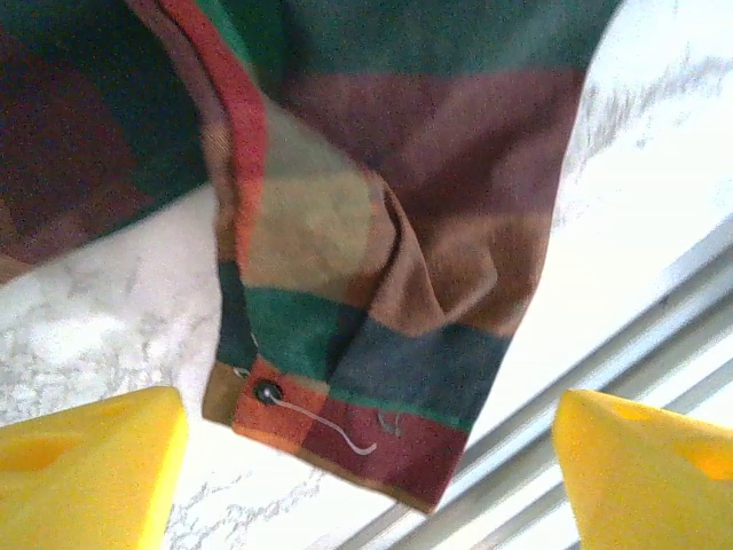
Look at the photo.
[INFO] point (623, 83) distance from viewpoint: 16.4 centimeters
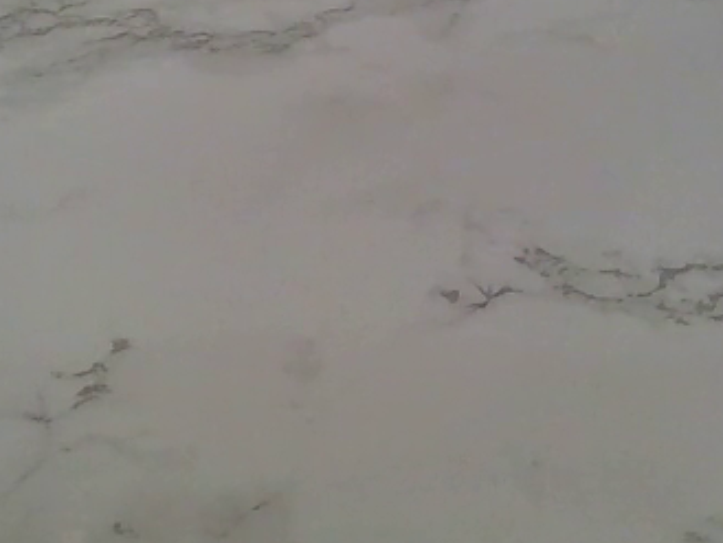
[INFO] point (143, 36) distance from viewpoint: 21.8 centimeters
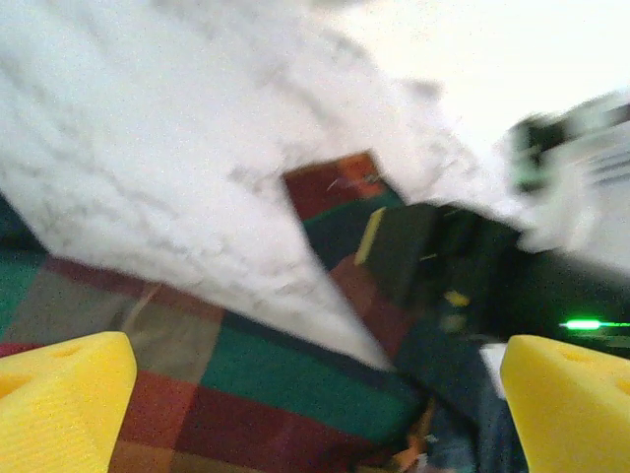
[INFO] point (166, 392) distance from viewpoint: 20.8 centimeters
